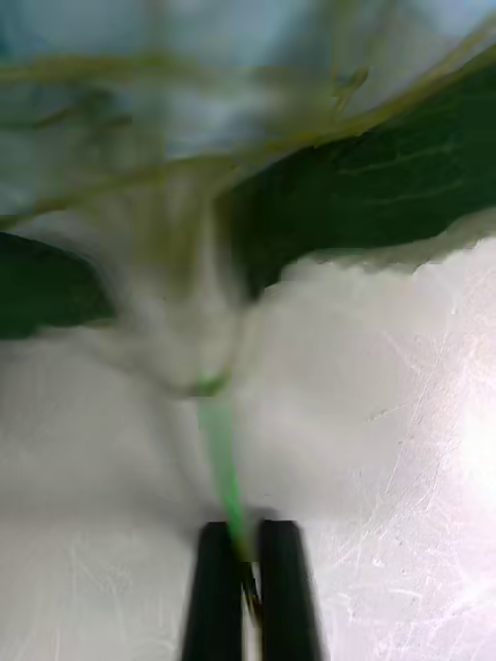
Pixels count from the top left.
Q1. Depth to the thin green stem at pixel (x=220, y=453), please. (Unit: centimetres) Tell me briefly.
A1. The z-distance from the camera to the thin green stem at pixel (x=220, y=453) is 10.0cm.

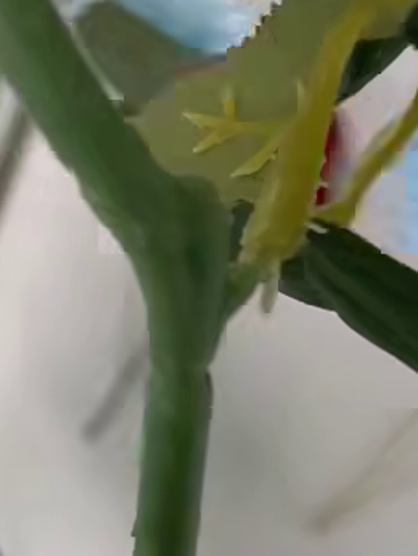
Q2. Depth to the surface at (x=373, y=106), please. (Unit: centimetres) Tell me briefly.
A2. The z-distance from the camera to the surface at (x=373, y=106) is 37.9cm.

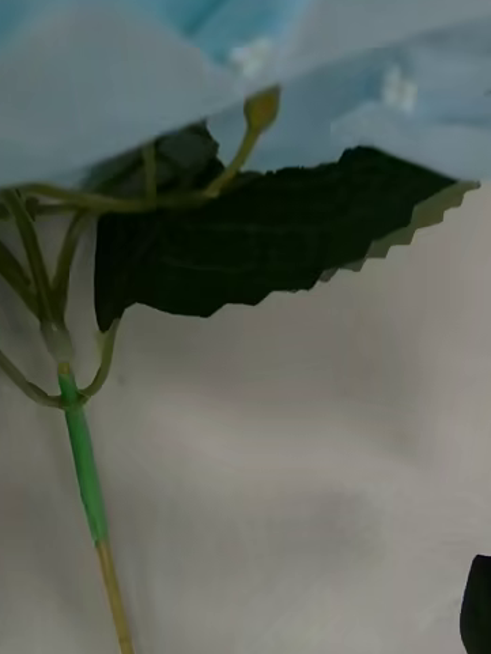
Q3. Depth to the thin stiff stem at pixel (x=101, y=528), please. (Unit: centimetres) Tell me briefly.
A3. The z-distance from the camera to the thin stiff stem at pixel (x=101, y=528) is 13.7cm.

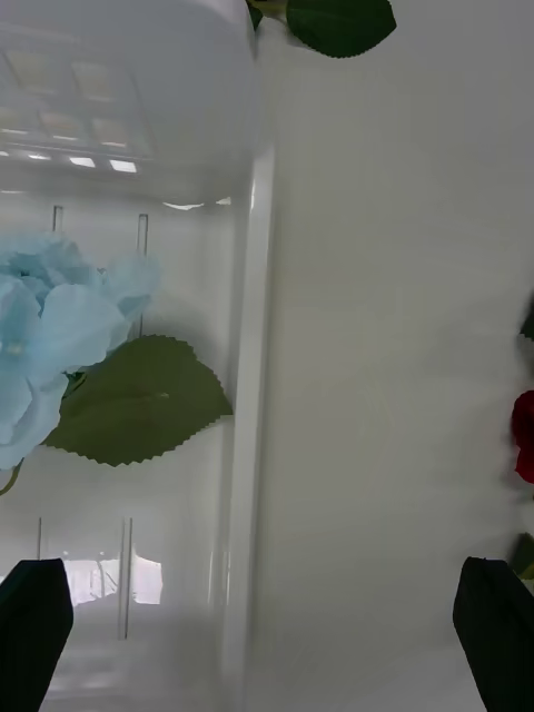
Q4. Depth to the blue flower at pixel (x=55, y=334), please. (Unit: centimetres) Tell me briefly.
A4. The z-distance from the camera to the blue flower at pixel (x=55, y=334) is 15.3cm.

